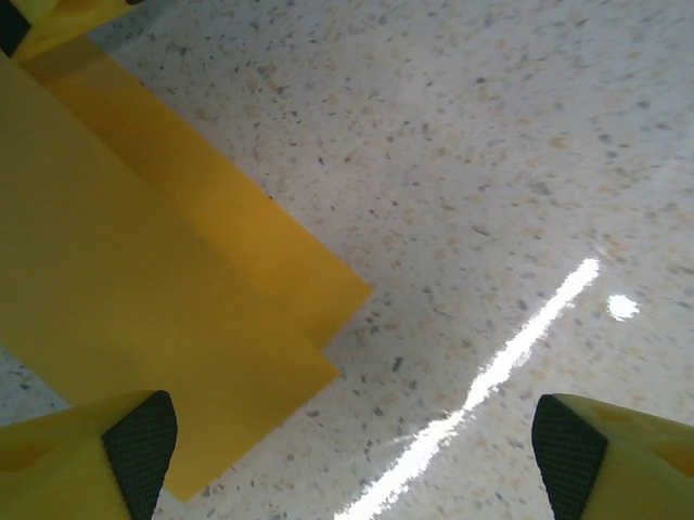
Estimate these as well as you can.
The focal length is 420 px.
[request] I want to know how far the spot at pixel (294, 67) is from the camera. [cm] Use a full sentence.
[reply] Seen from the camera, the spot at pixel (294, 67) lies at a depth of 15 centimetres.
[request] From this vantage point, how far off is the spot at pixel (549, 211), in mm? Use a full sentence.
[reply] Relative to the camera, the spot at pixel (549, 211) sits at a depth of 147 millimetres.
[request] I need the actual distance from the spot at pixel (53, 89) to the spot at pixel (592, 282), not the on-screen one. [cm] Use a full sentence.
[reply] In the real scene, the spot at pixel (53, 89) and the spot at pixel (592, 282) are separated by 20 centimetres, point to point.
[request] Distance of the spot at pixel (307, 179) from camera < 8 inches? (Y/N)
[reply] Y.
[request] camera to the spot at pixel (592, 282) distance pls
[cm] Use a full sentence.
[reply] Seen from the camera, the spot at pixel (592, 282) lies at a depth of 15 centimetres.
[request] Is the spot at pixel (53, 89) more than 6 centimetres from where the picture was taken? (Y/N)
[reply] Y.
